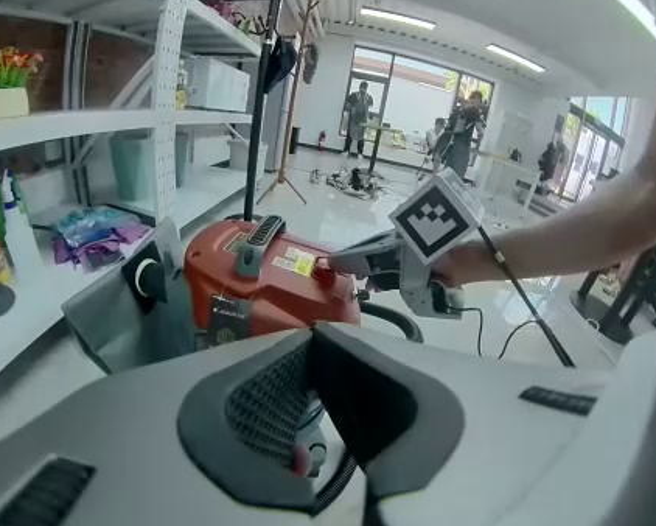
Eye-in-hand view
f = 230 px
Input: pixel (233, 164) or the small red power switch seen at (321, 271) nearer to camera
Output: the small red power switch seen at (321, 271)
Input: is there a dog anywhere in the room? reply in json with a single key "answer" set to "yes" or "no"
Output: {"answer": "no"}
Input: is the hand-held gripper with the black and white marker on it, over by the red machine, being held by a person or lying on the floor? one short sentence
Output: it's being held by a person.
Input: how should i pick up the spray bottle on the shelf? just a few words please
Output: grip its body, keep it upright
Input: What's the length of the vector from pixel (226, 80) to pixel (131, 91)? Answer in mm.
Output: 579 millimeters
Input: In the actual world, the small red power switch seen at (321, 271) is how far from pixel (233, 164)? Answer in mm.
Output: 1636 millimeters
